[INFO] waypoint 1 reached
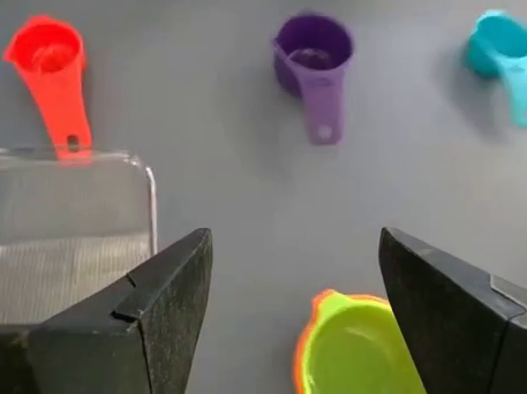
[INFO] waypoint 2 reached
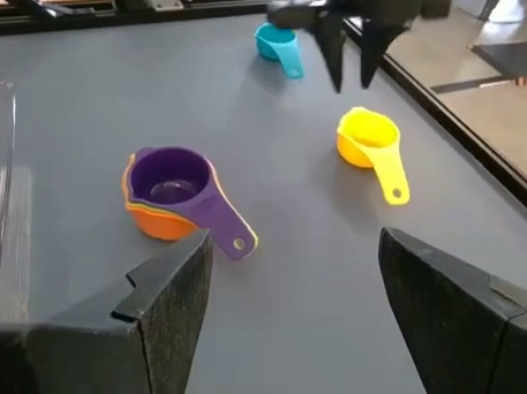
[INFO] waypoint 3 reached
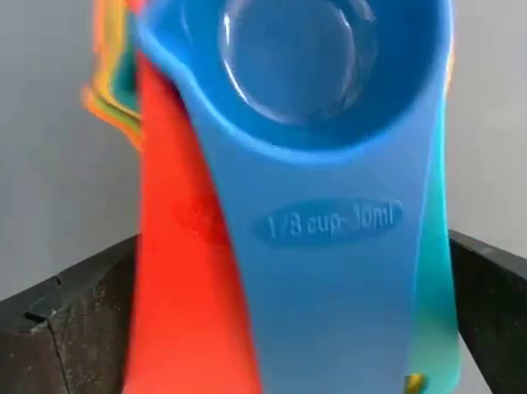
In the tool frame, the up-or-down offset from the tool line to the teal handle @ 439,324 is 0.7 cm down.
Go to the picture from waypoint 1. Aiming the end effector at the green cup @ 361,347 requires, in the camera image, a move down.
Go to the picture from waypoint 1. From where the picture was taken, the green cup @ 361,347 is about 25.9 cm away.
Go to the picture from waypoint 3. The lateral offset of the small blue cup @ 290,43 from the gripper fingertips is 0.6 cm to the left.
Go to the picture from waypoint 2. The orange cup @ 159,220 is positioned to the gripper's left.
